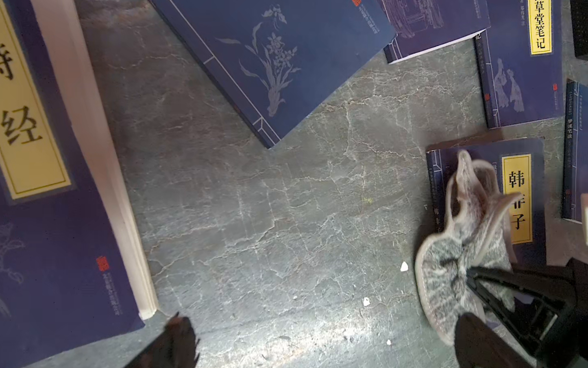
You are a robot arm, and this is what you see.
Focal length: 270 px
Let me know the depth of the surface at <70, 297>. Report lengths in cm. 16cm
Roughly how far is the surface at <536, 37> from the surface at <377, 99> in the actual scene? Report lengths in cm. 25cm
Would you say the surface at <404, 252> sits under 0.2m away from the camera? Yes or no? No
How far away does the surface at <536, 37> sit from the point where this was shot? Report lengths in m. 0.30m
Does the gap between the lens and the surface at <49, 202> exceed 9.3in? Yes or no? No
